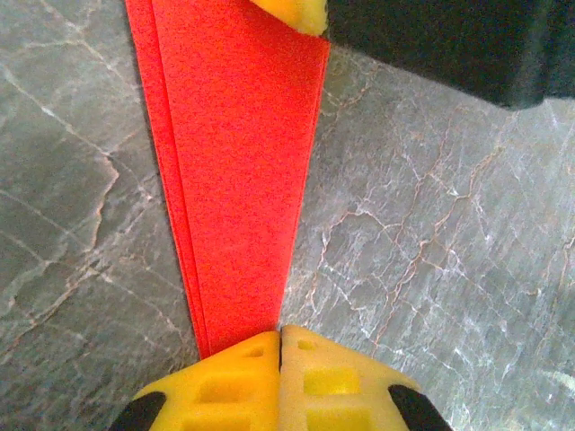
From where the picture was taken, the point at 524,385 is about 175mm away.
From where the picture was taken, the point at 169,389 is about 63mm away.
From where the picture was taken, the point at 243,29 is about 81mm away.
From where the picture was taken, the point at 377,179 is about 111mm away.
